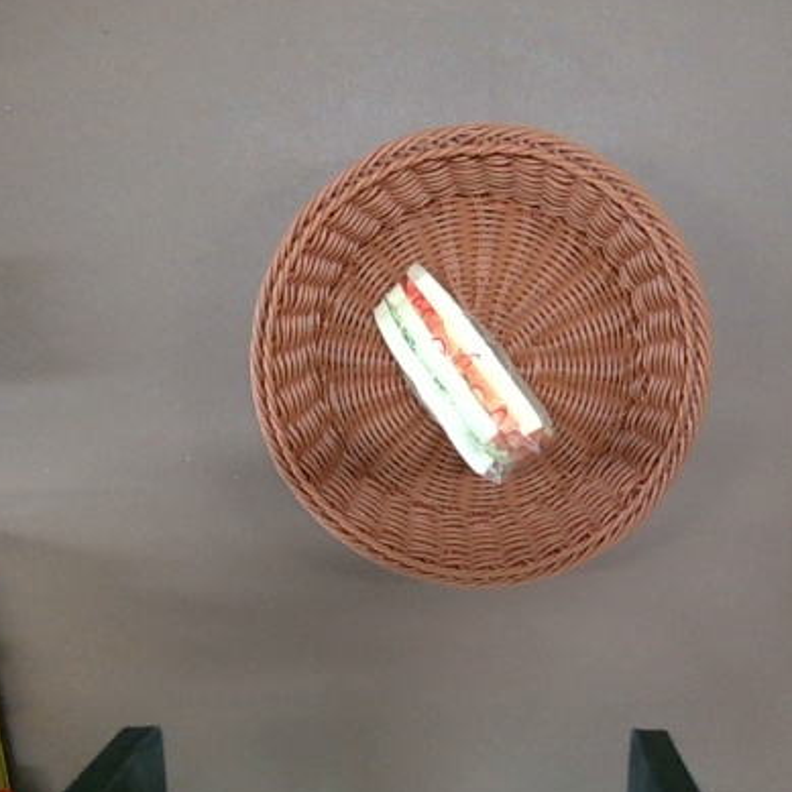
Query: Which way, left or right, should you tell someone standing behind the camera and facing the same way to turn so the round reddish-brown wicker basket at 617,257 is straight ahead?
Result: right
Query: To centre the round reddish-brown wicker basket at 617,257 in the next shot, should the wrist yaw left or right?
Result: right
